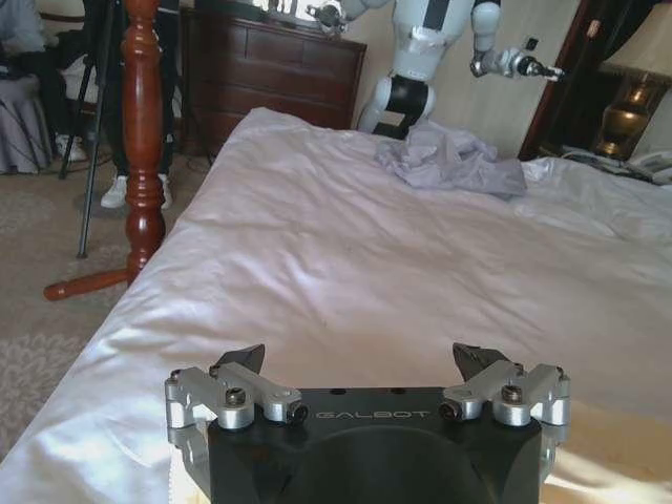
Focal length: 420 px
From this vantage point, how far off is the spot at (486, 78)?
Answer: Approximately 130.3 in.
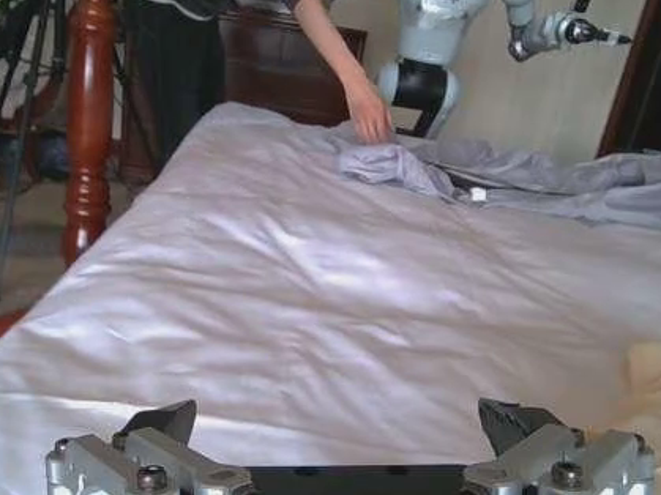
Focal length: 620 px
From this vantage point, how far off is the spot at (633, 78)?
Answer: Approximately 142.7 in.
